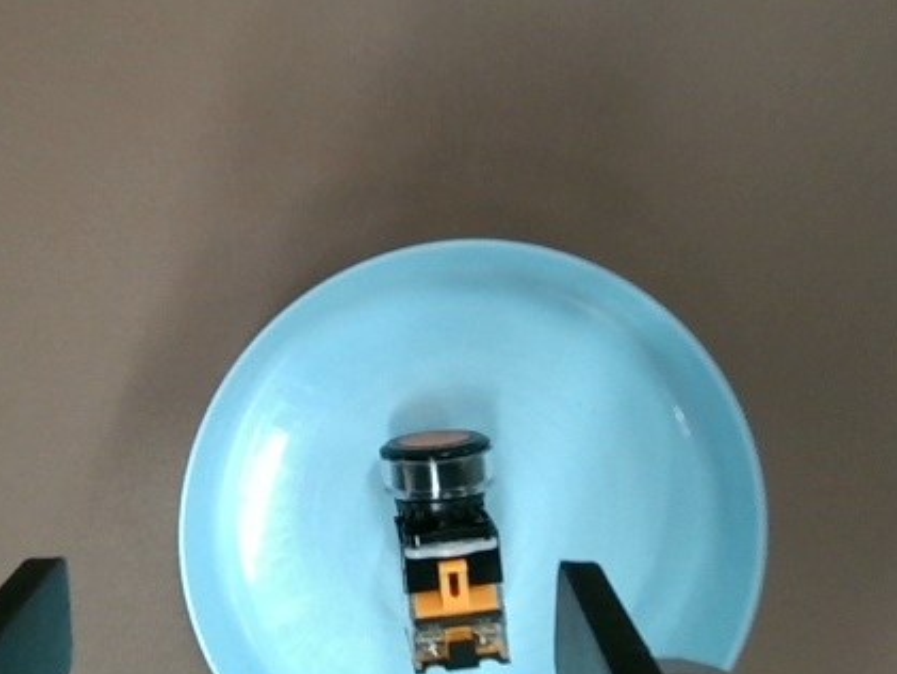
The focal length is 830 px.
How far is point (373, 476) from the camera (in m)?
0.267
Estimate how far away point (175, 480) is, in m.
0.274
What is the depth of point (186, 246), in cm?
27.3
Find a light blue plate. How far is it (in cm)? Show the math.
Pixel: (523, 344)
Edges: (212, 667), (710, 361)
Span in the image = √((710 - 212)² + (667 - 361)²) = 584 px
Actual span ≈ 18.3 cm
Depth = focal length × actual span / span in the image = 830 × 18.3 / 584 = 26.0 cm
